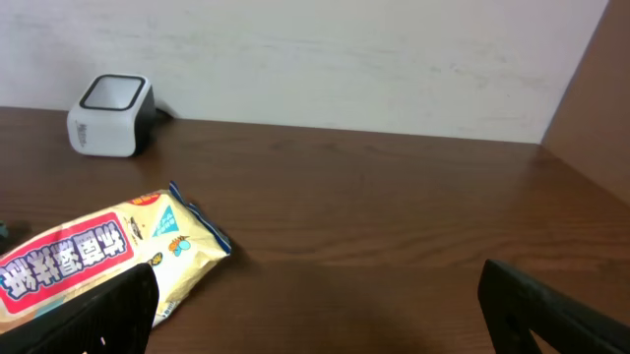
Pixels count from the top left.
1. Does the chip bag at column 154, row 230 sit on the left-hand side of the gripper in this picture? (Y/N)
Y.
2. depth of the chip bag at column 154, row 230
About 26.9 cm.
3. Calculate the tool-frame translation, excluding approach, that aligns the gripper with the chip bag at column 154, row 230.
13.4 cm to the left, then 8.3 cm down.
